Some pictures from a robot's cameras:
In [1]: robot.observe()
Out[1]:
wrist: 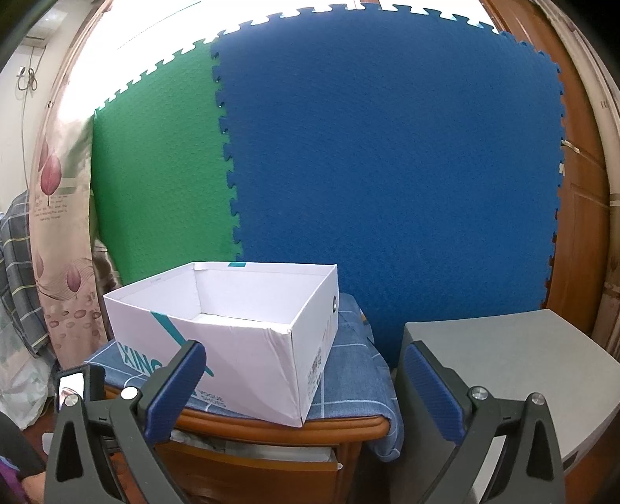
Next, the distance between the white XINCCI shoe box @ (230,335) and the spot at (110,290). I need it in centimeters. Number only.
82.7
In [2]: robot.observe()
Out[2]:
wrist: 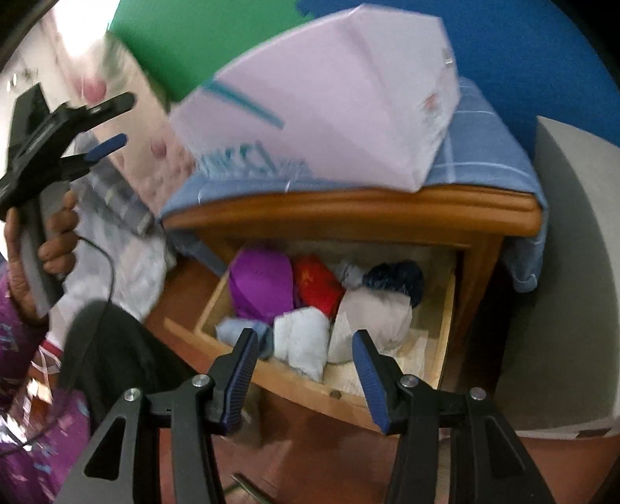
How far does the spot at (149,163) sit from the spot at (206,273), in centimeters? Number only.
56.4
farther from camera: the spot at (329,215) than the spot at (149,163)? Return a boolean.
False
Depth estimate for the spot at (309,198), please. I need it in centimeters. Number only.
18.7
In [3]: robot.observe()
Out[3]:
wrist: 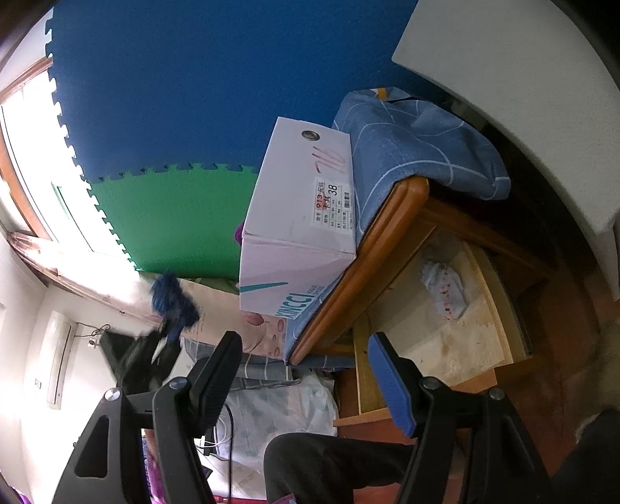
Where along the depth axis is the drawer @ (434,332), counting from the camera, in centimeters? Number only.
36.9
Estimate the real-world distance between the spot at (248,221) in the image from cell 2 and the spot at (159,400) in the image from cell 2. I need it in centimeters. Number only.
19.4
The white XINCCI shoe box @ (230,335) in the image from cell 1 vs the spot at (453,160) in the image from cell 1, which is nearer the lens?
white XINCCI shoe box @ (230,335) in the image from cell 1
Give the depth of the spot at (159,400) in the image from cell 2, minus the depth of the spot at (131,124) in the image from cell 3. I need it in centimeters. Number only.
-35.1
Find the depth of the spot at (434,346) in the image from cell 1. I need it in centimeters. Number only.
35.8
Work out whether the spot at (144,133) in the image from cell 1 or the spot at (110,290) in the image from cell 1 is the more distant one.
spot at (110,290) in the image from cell 1
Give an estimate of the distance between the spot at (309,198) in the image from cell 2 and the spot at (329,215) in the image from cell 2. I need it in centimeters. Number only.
2.1
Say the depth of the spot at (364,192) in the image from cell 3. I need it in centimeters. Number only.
24.0
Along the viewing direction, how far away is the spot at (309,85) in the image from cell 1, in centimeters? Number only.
46.1
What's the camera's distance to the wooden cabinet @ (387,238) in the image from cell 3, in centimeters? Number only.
21.0
